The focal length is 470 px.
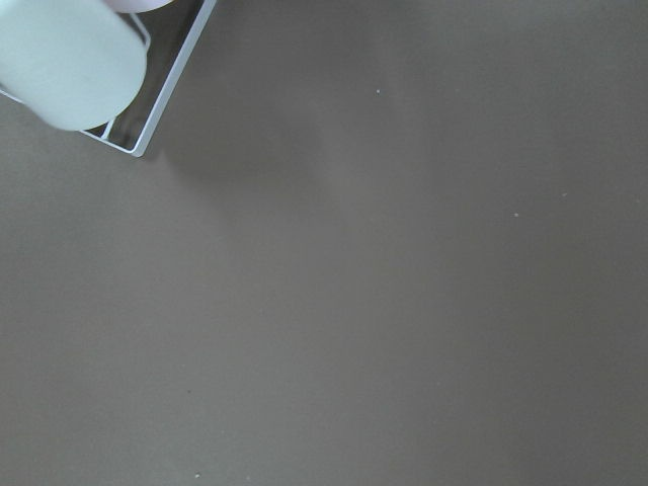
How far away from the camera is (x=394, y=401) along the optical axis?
339 millimetres

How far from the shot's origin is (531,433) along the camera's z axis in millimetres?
337

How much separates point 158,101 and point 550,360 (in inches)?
13.34

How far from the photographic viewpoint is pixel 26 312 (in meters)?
0.344

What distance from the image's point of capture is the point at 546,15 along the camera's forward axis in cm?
34.8

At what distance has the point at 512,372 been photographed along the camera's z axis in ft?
1.111

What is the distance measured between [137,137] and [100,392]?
0.187 m

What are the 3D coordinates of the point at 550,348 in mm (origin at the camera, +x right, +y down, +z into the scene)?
(163, 74, 339)

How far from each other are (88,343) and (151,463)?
98mm

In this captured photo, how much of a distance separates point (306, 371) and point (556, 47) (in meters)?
0.300

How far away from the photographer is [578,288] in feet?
1.116

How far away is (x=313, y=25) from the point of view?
0.349 meters

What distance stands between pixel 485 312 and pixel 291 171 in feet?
0.571

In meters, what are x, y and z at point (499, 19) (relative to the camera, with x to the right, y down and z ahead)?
(0.130, -0.167, 0.348)

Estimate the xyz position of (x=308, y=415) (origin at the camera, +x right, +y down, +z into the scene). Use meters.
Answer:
(-0.012, 0.122, 0.339)

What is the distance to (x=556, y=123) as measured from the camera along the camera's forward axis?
344 mm

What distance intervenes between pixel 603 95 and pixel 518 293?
0.159m

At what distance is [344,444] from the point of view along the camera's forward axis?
1.108 ft
